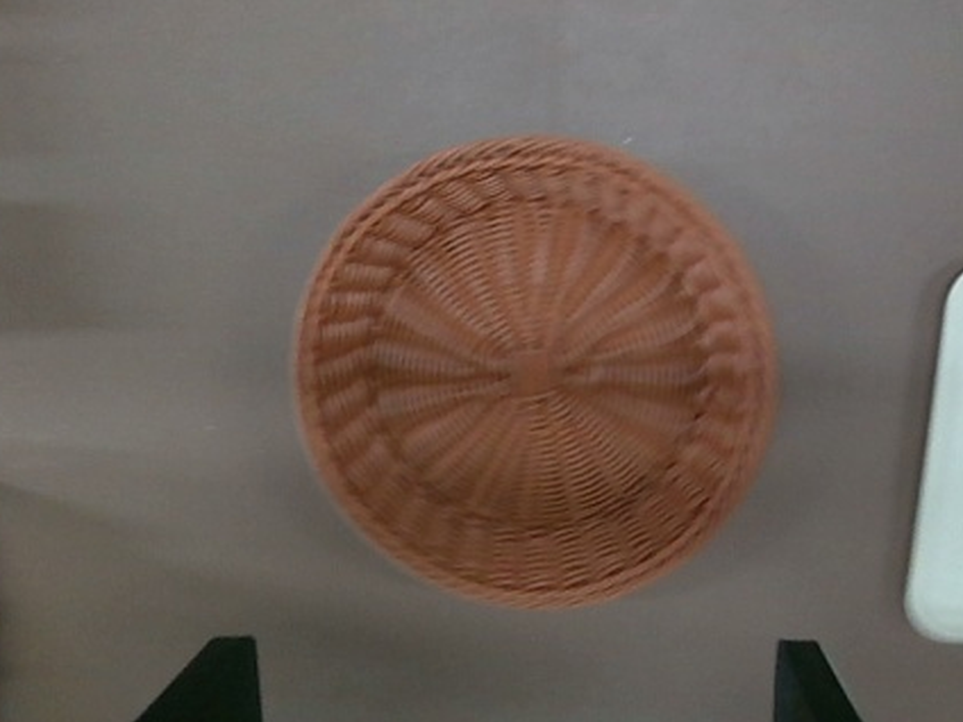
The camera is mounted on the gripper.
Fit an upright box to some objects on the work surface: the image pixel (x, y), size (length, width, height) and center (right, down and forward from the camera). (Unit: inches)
brown wicker basket: [532, 371]; [11.1, 11.1, 2.3]; [1.5, 0.4, 22.0] in

